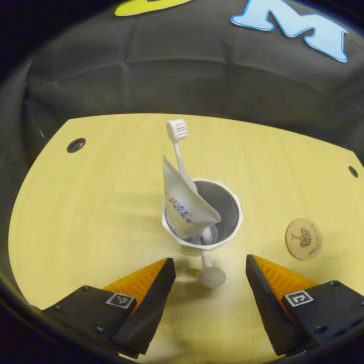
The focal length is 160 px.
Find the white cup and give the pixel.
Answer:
(230, 238)

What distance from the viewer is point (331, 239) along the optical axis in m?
0.213

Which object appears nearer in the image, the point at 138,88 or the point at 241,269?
the point at 241,269

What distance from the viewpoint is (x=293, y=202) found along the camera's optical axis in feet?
0.898

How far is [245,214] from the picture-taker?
26.1cm

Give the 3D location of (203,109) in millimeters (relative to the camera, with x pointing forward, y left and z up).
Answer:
(470, -60, 266)

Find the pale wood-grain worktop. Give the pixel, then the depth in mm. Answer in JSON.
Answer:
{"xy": [95, 212], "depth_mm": 259}

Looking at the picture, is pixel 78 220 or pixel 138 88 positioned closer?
pixel 78 220

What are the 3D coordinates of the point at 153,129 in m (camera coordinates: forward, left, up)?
(0.389, 0.075, 0.151)

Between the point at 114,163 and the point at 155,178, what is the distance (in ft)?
0.335

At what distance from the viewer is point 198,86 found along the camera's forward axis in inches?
15.98

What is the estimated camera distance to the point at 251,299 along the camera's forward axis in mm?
172

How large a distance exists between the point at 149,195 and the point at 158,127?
8.55 inches

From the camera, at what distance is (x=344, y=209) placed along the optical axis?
0.821ft

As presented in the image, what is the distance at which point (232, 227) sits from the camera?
15.7 cm

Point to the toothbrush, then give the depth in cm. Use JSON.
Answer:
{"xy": [177, 132], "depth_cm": 12.1}

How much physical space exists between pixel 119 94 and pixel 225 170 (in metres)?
0.451

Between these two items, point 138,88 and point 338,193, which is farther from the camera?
point 138,88

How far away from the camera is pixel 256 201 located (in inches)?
10.89

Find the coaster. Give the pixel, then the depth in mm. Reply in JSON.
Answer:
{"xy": [303, 240], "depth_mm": 222}

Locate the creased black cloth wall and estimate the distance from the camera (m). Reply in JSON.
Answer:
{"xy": [196, 75], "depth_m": 0.374}

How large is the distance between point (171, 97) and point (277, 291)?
54.7cm
